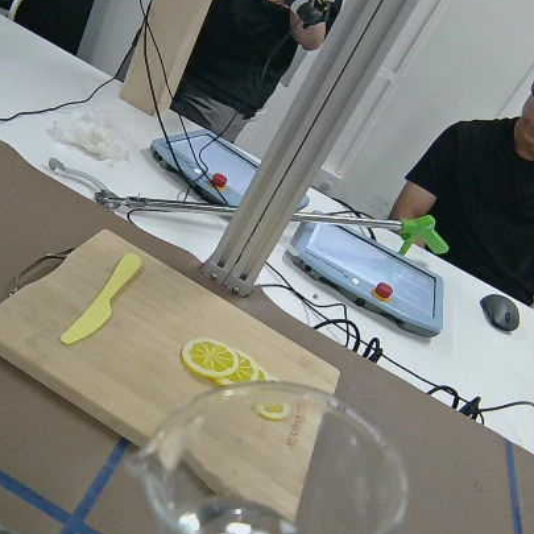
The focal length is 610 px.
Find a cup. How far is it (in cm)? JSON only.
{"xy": [263, 474], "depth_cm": 18.6}
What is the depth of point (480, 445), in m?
0.73
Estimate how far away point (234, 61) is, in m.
1.59
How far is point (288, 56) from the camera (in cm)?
167.5
